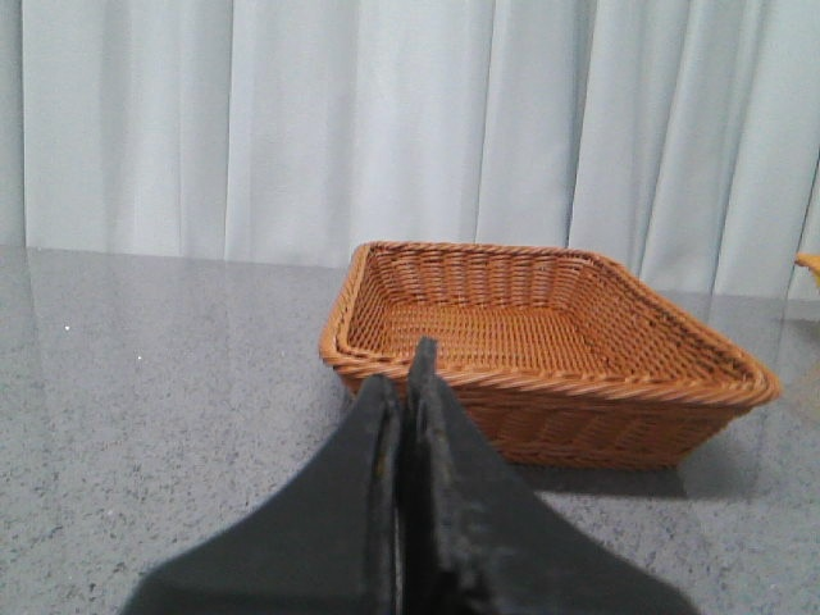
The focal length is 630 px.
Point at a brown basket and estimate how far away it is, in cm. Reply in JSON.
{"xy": [570, 361], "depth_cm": 48.5}
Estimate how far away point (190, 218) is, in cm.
78.4
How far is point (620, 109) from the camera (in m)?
0.739
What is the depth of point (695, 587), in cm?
26.7
